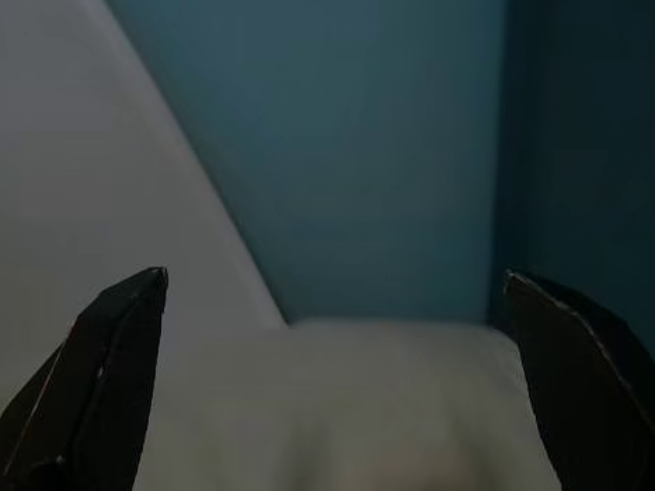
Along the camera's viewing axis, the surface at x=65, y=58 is 36cm out.
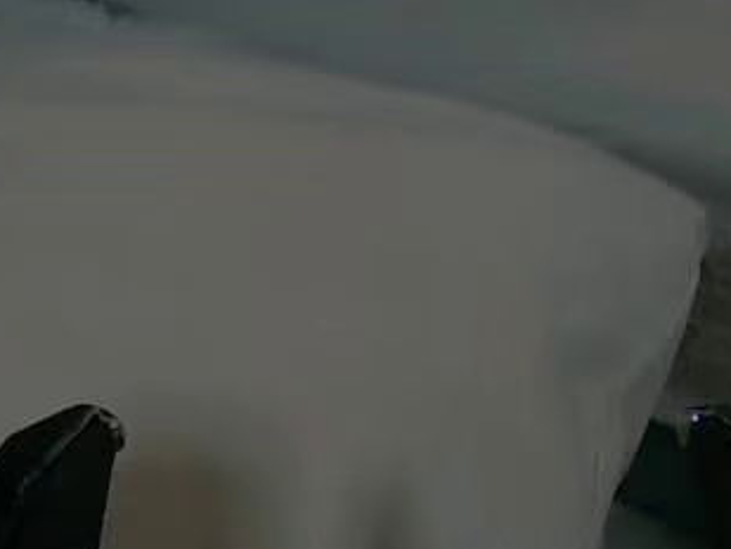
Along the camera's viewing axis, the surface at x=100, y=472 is 11cm out.
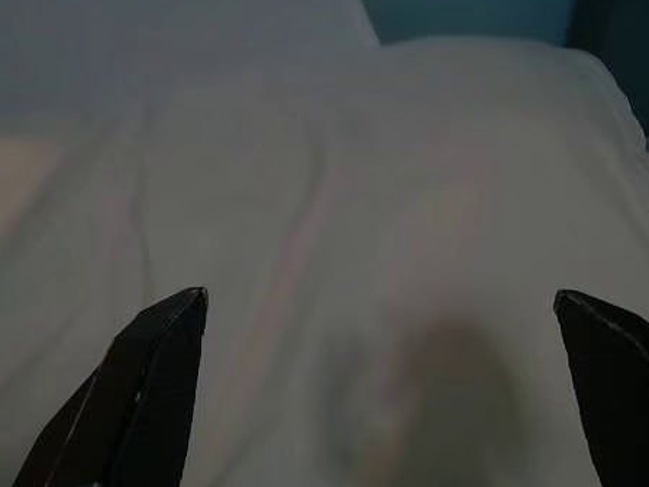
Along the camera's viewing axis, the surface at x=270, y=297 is 32cm out.
